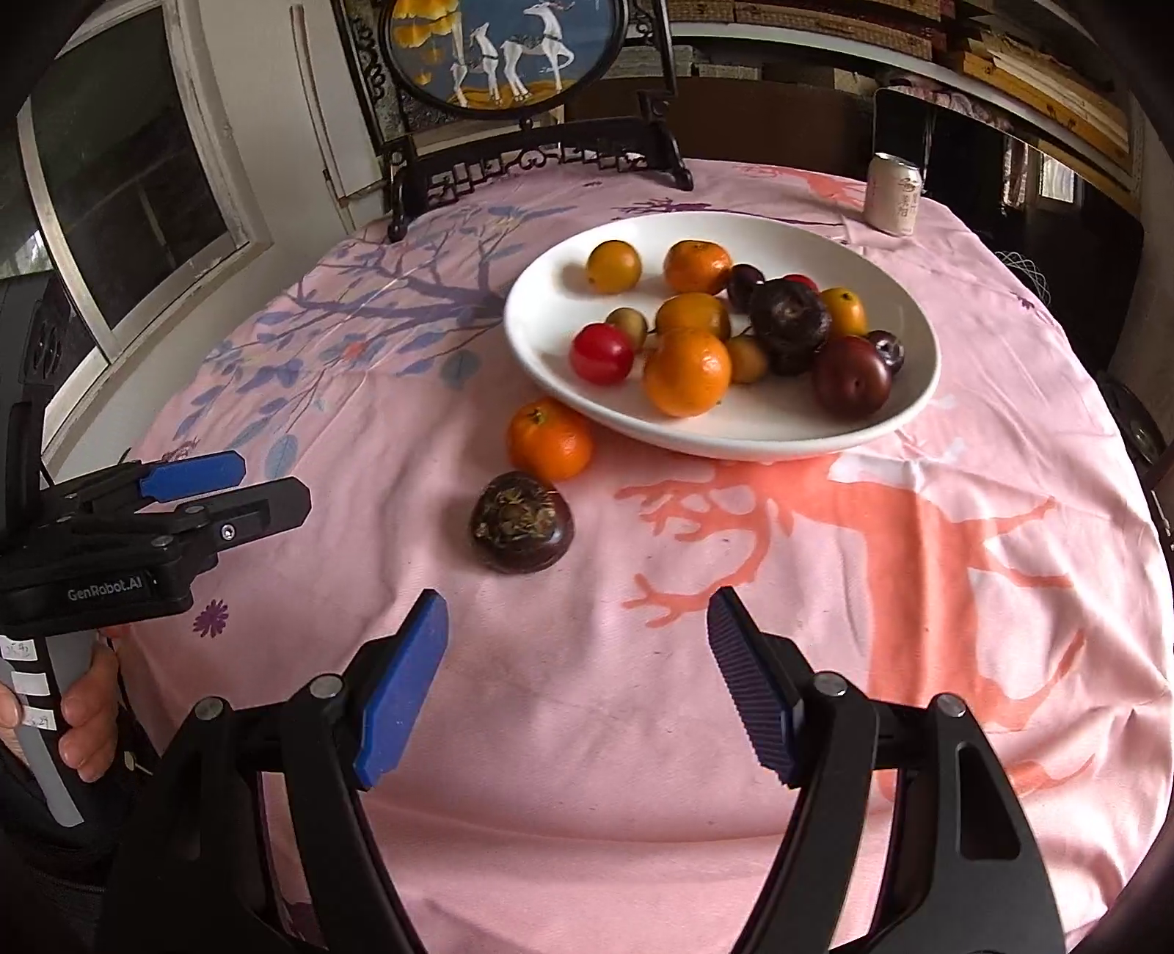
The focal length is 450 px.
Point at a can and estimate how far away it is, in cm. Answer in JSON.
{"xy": [894, 180], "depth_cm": 31.0}
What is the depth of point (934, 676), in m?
0.118
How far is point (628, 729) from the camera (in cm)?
13.3
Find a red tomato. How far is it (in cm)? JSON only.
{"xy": [601, 349], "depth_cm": 21.1}
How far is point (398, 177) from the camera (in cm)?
45.9
